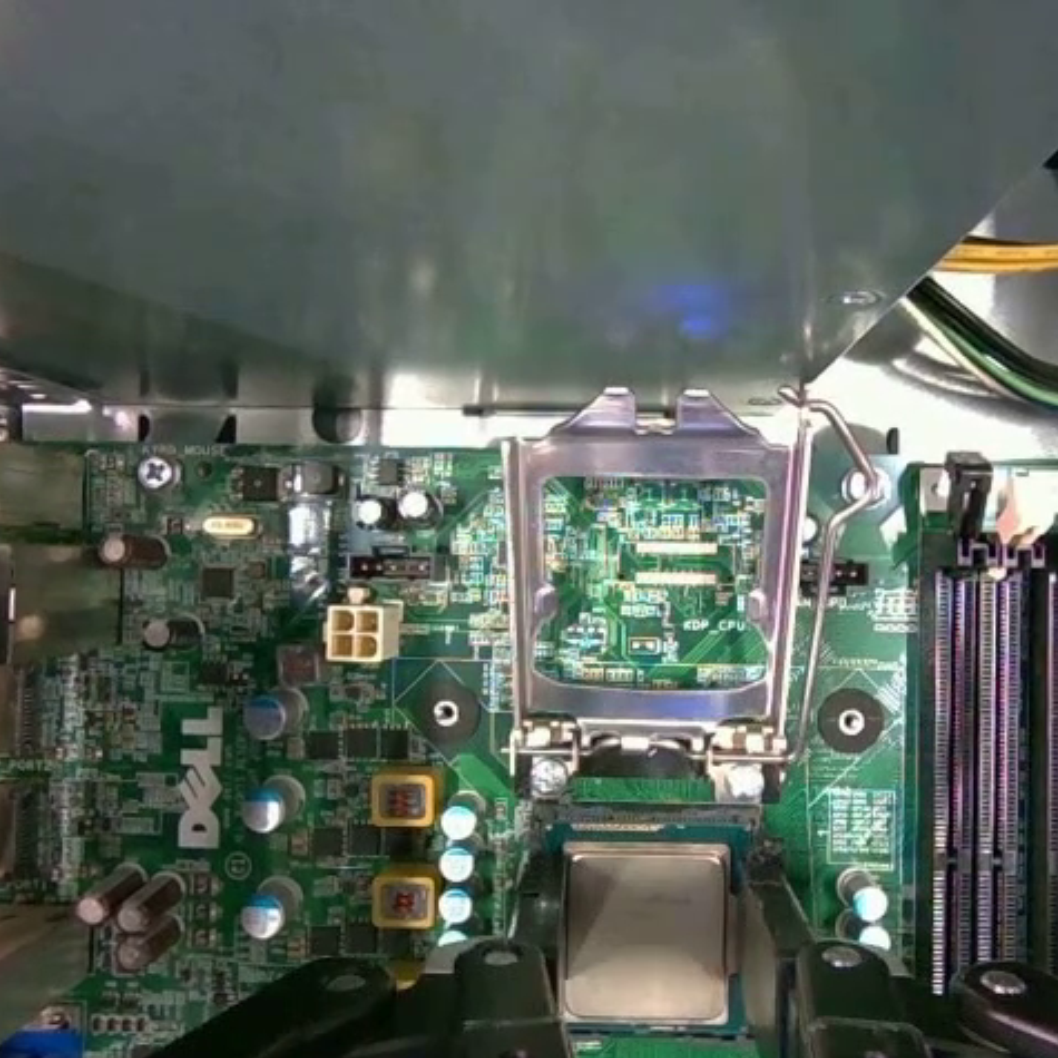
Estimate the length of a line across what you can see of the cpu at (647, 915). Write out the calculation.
True size ≈ 3.2 cm
Edge pixels: (646, 1025), (649, 842)
Size in the image = √((649 - 646)² + (1025 - 842)²) = 183 px
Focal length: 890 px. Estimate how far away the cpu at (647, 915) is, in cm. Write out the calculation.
Depth = focal length × true size / size in the image = 890 × 3.2 / 183 = 15.6 cm
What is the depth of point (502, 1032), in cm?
9.1
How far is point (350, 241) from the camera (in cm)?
8.4
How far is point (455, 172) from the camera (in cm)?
6.9
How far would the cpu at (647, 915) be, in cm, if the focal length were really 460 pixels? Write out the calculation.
Depth = focal length × true size / size in the image = 460 × 3.2 / 183 = 8.0 cm
